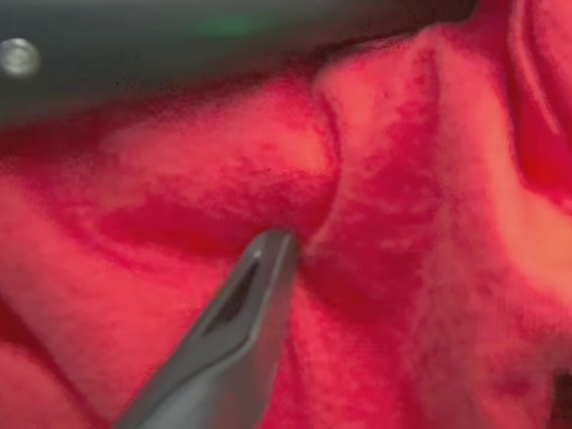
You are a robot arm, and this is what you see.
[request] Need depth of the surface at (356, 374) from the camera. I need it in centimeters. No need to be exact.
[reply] 10 cm
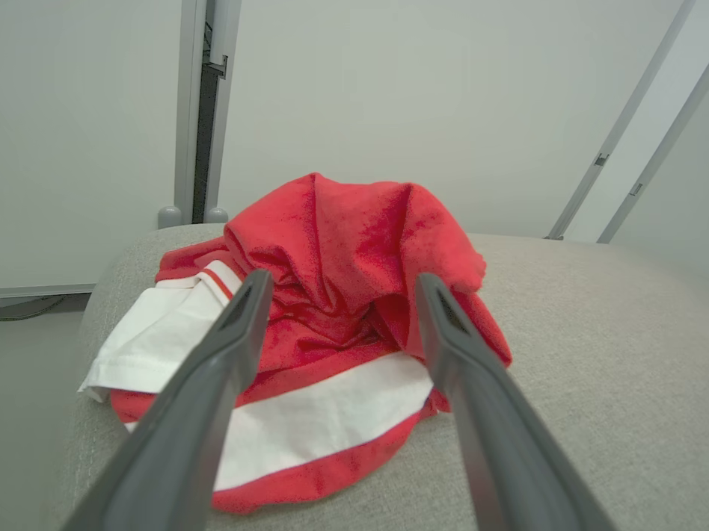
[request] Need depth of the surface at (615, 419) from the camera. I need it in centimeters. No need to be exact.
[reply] 28 cm
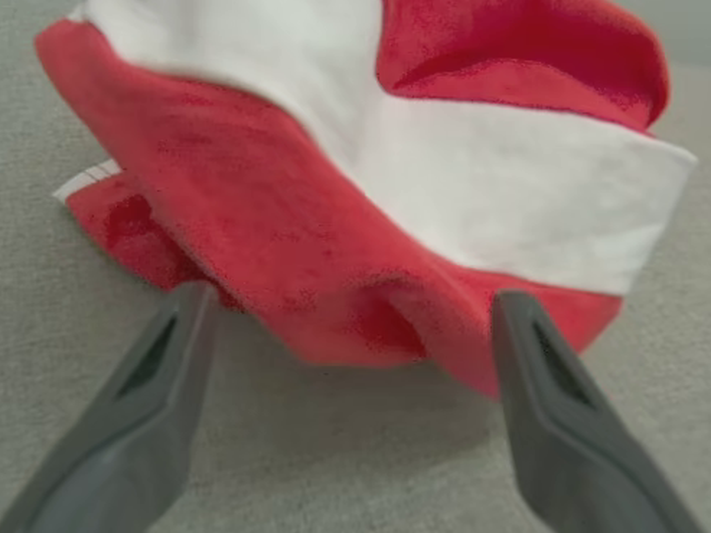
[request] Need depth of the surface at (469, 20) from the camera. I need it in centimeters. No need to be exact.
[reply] 15 cm
